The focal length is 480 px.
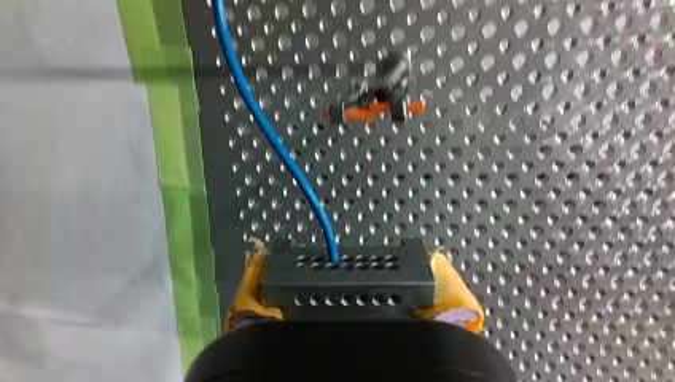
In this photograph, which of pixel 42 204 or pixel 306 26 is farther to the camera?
pixel 42 204

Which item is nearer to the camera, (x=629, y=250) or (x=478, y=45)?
(x=478, y=45)

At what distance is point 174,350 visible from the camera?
0.469 metres

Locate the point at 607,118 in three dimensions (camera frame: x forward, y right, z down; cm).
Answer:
(32.4, 18.0, -5.8)

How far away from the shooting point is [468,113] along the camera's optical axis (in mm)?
336

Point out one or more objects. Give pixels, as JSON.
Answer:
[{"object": "black connector", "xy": [347, 276]}]

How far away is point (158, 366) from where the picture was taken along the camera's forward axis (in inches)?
18.93

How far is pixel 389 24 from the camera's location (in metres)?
0.324

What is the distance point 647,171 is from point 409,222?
166 millimetres

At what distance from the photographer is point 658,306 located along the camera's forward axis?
362mm

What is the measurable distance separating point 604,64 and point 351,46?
0.541 feet

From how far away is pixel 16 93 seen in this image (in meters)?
0.399

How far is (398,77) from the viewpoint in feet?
1.090

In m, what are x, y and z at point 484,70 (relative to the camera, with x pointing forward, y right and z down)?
(0.323, 0.098, -0.090)

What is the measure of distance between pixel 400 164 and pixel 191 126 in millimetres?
166

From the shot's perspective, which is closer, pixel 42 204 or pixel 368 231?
pixel 368 231

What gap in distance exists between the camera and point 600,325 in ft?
1.233

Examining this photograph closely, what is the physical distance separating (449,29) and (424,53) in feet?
0.071
